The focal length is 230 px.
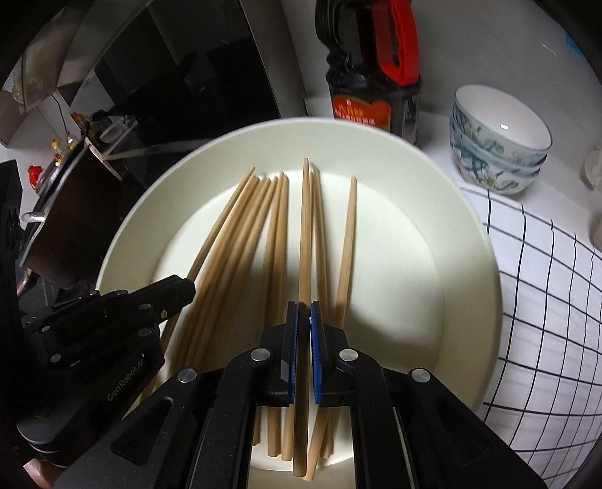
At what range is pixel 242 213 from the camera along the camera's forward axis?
0.207 m

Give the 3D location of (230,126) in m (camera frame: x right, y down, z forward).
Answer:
(-0.111, -0.201, 0.305)

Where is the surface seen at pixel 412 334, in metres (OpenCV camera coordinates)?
(0.074, 0.053, 0.137)

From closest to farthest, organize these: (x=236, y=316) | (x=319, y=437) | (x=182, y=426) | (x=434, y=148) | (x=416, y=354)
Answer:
(x=182, y=426), (x=319, y=437), (x=416, y=354), (x=236, y=316), (x=434, y=148)

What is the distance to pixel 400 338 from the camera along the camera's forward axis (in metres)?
0.138

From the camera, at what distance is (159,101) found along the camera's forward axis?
0.295 metres

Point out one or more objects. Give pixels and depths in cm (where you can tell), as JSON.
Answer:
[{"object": "checked cloth", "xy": [546, 301]}, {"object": "white plate", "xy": [470, 282], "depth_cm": 10.8}, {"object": "dark wooden box", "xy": [72, 211]}, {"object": "dark sauce bottle", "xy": [376, 87], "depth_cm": 16.1}]

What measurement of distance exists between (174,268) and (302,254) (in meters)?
0.133

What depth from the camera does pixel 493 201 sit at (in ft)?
0.565

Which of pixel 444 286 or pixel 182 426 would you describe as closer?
pixel 182 426

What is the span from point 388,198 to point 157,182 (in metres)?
0.218

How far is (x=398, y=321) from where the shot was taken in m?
0.144

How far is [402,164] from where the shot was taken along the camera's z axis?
0.495 ft

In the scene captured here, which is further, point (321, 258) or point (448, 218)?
point (321, 258)

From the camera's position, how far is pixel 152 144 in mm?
435

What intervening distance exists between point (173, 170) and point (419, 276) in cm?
23.8

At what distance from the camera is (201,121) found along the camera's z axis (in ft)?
1.032

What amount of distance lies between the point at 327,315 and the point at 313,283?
0.026 metres
